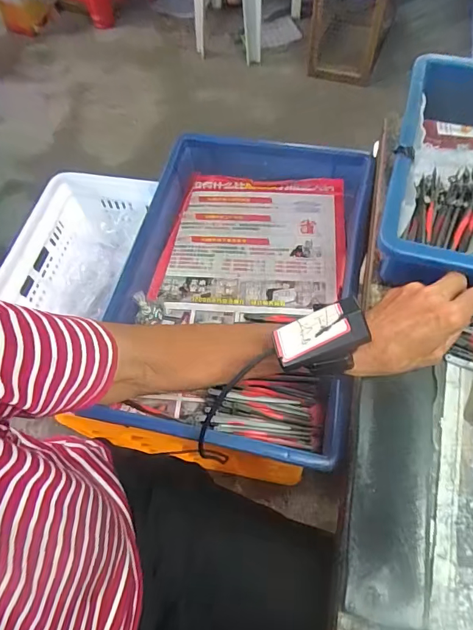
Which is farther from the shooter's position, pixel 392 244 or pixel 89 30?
pixel 89 30

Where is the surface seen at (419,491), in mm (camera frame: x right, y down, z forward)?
(145, 140, 329)

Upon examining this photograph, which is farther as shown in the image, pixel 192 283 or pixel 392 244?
pixel 192 283

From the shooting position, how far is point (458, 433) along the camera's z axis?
35.8 centimetres

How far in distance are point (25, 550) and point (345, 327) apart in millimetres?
254

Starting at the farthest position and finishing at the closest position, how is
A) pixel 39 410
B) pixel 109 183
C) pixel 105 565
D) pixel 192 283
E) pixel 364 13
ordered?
pixel 364 13
pixel 109 183
pixel 192 283
pixel 105 565
pixel 39 410

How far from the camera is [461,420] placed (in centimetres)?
36.3

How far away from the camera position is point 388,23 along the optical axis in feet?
4.923

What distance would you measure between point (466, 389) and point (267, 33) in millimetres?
1628

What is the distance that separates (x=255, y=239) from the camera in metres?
0.599

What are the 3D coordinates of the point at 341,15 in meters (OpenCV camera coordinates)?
(0.358, -1.025, 1.427)

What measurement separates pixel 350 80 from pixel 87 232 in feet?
4.066

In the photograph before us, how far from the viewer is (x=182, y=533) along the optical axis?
1.299ft

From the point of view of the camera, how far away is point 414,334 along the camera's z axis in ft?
1.064

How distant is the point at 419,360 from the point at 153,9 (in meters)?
1.921

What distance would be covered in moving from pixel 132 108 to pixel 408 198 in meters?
1.309

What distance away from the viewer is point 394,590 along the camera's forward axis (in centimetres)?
30.0

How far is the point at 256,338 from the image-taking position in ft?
1.144

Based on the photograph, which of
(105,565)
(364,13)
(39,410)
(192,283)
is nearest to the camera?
(39,410)

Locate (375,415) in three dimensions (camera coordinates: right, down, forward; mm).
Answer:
(119, 86, 357)

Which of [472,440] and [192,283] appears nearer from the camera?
[472,440]

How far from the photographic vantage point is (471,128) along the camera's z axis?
515 mm

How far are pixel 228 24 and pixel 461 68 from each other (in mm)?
1335
